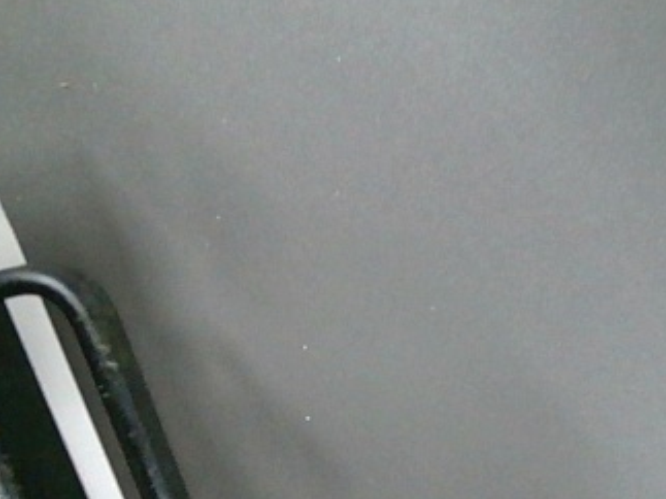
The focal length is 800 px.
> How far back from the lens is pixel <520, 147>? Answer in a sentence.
Judging by eye, pixel <520, 147> is 32.3 centimetres from the camera.
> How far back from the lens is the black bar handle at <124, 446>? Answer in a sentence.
Judging by eye, the black bar handle at <124, 446> is 19.6 centimetres from the camera.
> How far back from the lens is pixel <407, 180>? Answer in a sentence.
Judging by eye, pixel <407, 180> is 33.1 centimetres from the camera.
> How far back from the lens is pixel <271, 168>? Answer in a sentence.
Judging by eye, pixel <271, 168> is 33.9 centimetres from the camera.
